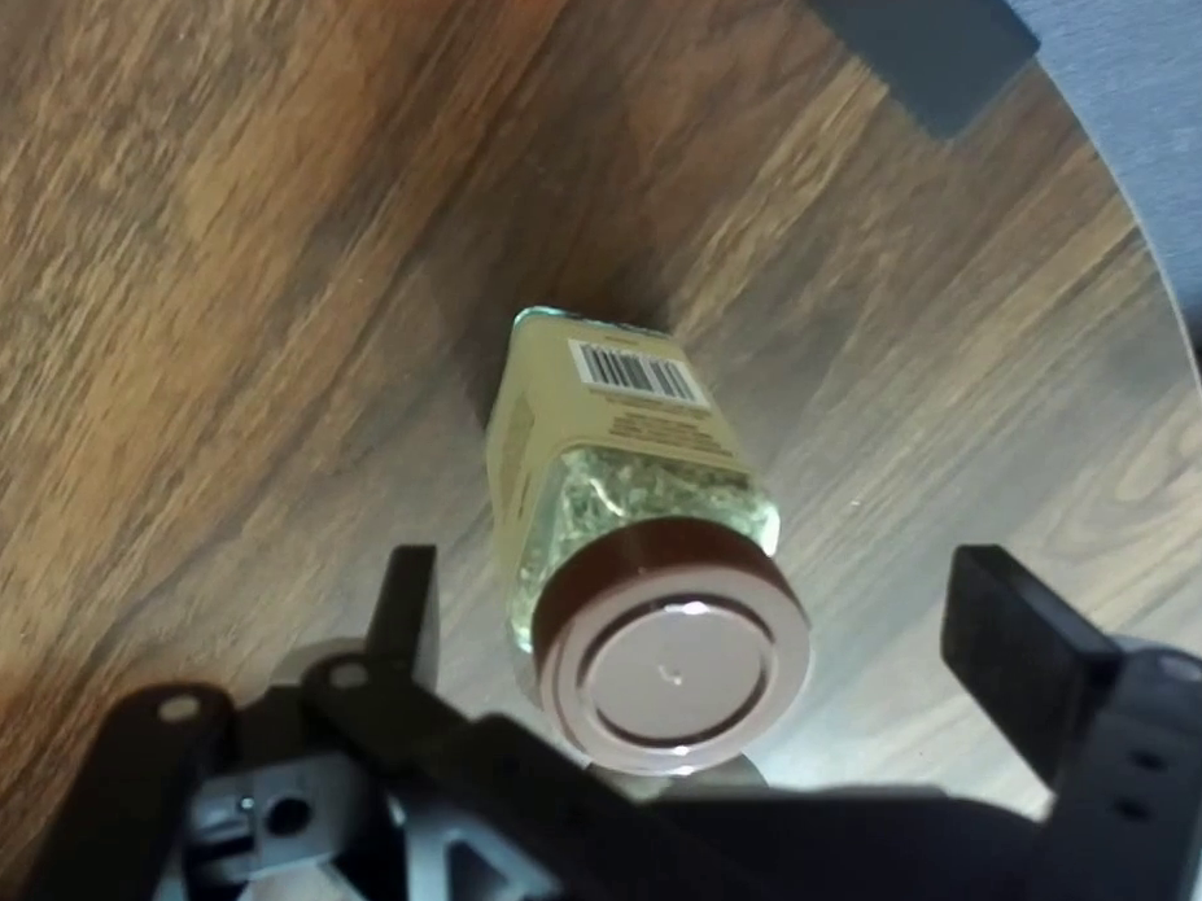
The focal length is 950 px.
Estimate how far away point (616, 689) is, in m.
0.149
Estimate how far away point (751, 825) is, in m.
0.092
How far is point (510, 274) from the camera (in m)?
0.225
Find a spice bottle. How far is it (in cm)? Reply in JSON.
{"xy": [654, 612], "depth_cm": 14.3}
